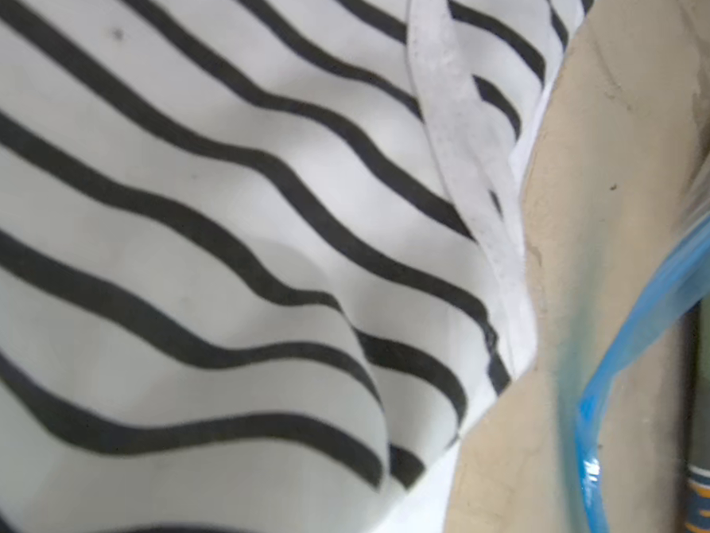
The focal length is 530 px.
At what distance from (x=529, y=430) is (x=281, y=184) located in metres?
0.148

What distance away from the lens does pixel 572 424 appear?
23.4 centimetres

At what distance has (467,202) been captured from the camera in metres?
0.151

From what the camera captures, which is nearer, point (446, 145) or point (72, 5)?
point (72, 5)

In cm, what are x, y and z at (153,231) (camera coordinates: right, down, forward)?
(-3.9, -0.6, 9.8)

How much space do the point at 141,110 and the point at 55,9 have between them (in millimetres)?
23

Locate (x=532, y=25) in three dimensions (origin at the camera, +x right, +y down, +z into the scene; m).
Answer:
(0.049, -0.066, 0.171)

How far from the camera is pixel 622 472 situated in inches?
10.13

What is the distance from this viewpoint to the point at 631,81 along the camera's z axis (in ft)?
0.824

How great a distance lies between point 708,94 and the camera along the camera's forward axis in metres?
0.291

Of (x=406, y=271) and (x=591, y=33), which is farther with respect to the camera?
(x=591, y=33)

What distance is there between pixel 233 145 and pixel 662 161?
8.74 inches

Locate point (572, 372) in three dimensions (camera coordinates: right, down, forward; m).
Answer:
(0.080, 0.038, 0.233)

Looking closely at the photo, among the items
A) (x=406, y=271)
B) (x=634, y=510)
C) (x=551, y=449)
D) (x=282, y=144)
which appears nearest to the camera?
(x=282, y=144)

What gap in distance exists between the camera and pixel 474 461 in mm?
201

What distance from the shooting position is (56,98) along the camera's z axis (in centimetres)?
8.9

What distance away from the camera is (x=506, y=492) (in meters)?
0.213

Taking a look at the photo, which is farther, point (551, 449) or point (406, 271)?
point (551, 449)

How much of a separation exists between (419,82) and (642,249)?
159 millimetres

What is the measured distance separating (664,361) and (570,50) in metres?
0.136

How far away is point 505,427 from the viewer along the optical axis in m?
0.210

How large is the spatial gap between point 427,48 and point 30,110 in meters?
0.100

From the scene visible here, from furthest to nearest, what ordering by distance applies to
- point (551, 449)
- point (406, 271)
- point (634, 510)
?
1. point (634, 510)
2. point (551, 449)
3. point (406, 271)
